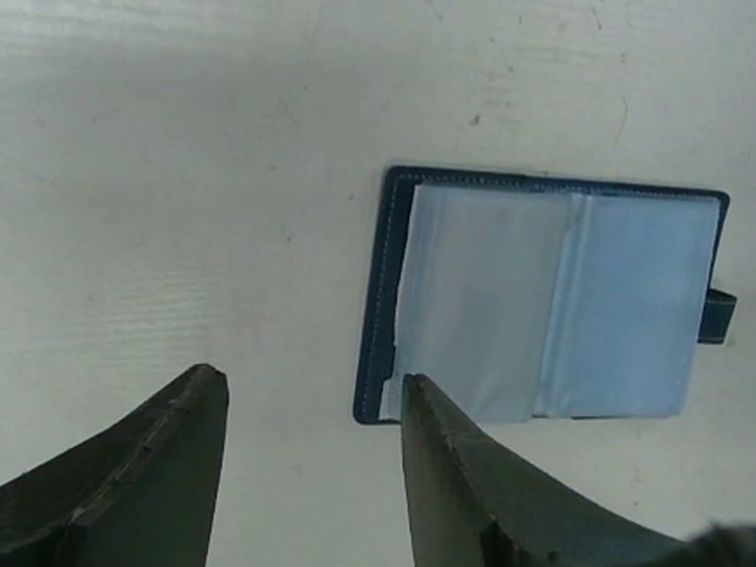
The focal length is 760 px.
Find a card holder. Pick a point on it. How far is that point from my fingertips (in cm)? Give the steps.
Where the fingertips would meet: pixel (309, 386), depth ≈ 14.9 cm
Card holder: pixel (543, 300), depth ≈ 30.2 cm
Forward = object depth - fingertip depth = 30.2 - 14.9 = 15.3 cm
Right of the fingertips ≈ 8.8 cm
Down from the fingertips ≈ -1.7 cm
Straight-line distance = √(forward² + right² + down²) = √(15.3² + 8.8² + (-1.7)²) = 17.7 cm
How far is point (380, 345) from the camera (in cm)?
29.6
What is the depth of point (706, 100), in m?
0.31
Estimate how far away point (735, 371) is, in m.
0.36
